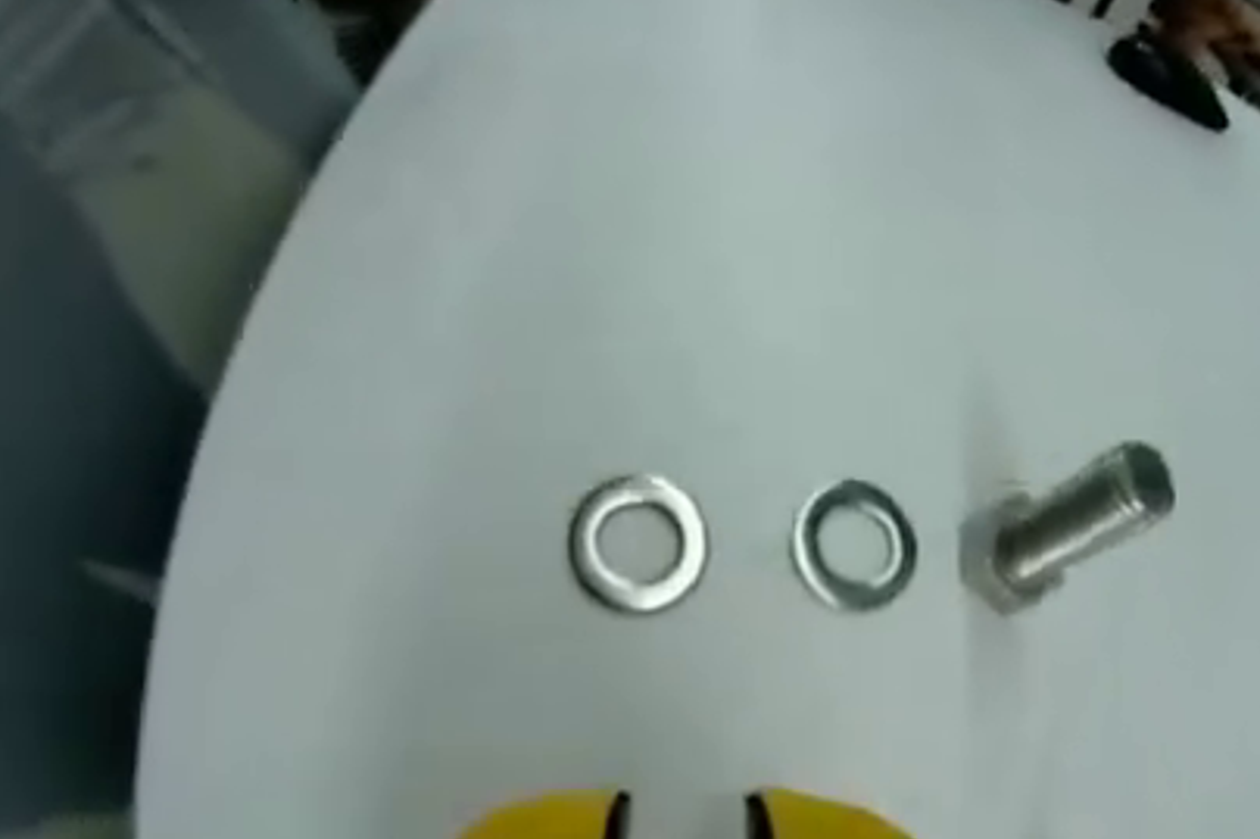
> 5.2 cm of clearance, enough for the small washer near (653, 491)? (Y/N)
Y
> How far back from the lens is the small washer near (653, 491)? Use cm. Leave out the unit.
17.2
